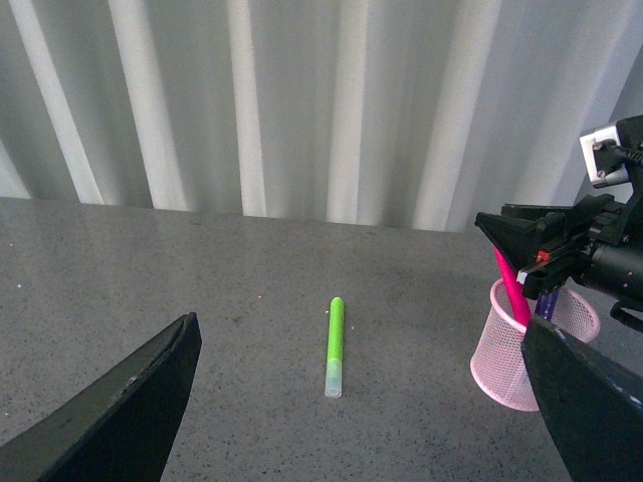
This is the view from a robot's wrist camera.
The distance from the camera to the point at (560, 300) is 38 cm.
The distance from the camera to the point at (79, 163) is 65 cm.
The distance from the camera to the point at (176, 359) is 9 cm.
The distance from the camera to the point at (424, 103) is 58 cm.
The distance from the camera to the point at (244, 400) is 37 cm.
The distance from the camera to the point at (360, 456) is 33 cm.
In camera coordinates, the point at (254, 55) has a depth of 53 cm.
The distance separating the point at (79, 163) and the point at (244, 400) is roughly 51 cm.
